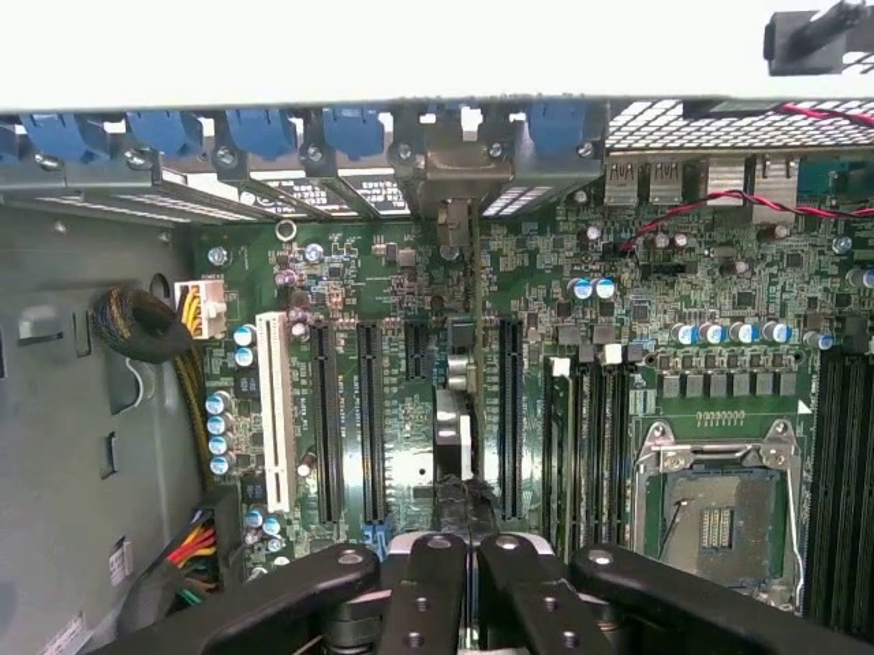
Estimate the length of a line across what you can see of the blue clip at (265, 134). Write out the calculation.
Physical size ≈ 1.3 cm
Edge pixels: (231, 134), (295, 134)
Apparent size = 295 - 231 = 64 px
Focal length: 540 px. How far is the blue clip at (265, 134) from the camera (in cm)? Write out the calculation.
Distance from the camera = focal length · physical size / apparent size = 540 · 1.3 / 64 = 11.0 cm
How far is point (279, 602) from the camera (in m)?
0.088
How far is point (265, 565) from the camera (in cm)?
24.6
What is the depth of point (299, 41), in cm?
7.9
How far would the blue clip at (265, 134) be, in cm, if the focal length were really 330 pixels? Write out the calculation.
Distance from the camera = focal length · physical size / apparent size = 330 · 1.3 / 64 = 6.7 cm
